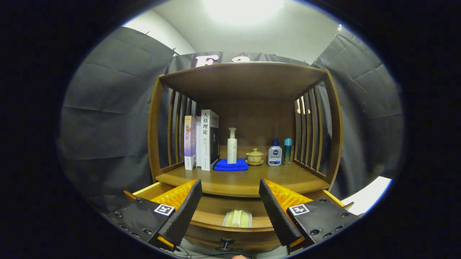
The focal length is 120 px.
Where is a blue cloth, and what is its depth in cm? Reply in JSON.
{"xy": [223, 166], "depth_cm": 44.0}
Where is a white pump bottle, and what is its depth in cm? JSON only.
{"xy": [231, 140], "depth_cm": 50.6}
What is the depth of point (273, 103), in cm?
59.5
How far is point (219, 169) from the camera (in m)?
0.432
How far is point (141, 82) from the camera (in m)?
0.700
